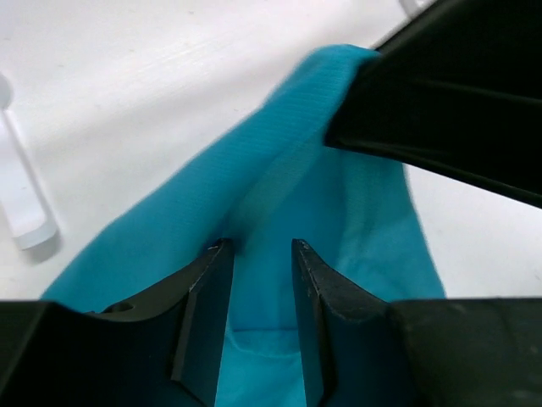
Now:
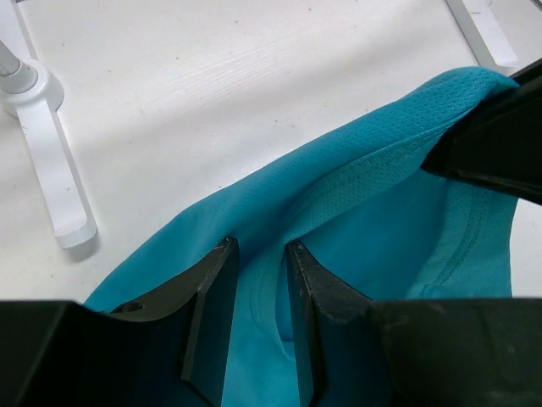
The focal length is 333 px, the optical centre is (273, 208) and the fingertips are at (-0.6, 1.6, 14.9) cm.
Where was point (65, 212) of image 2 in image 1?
[22, 212]
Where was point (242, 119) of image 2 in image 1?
[202, 109]
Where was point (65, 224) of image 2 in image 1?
[23, 224]
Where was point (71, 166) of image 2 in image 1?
[26, 165]
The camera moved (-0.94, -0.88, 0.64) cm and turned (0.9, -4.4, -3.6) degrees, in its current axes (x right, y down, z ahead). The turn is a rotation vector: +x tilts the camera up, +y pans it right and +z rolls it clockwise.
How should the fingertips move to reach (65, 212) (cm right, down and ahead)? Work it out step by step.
Match in image 1: (22, 212)
Lens distortion: small
With the camera's turn undone = (22, 212) rotated by (-0.9, 4.4, 3.6) degrees = (60, 203)
Parallax in y = 203 - 212 = -9 px, too small to triangulate
Depth by eye ≈ 29.7 cm
Right of the camera ≈ -18.8 cm
Down from the camera ≈ 0.4 cm
Offset = (right, down, depth) - fingertips = (-18.8, 0.4, 29.7) - (-0.6, 1.6, 14.9) = (-18.2, -1.2, 14.8) cm
Between the fingers? no
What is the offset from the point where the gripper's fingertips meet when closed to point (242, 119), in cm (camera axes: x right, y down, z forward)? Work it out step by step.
Match in image 1: (202, 109)
Lens distortion: small
With the camera's turn undone = (202, 109) rotated by (-0.9, 4.4, 3.6) degrees = (235, 112)
Parallax in x = 235 - 242 = -7 px, too small to triangulate
Depth by eye ≈ 35.6 cm
Right of the camera = (x - centre x) × depth / focal length = (242 - 273) × 35.6 / 333 = -3.3 cm
Down from the camera = (y - centre y) × depth / focal length = (119 - 208) × 35.6 / 333 = -9.5 cm
Offset = (right, down, depth) - fingertips = (-3.3, -9.5, 35.6) - (-0.6, 1.6, 14.9) = (-2.7, -11.1, 20.7) cm
Between the fingers? no
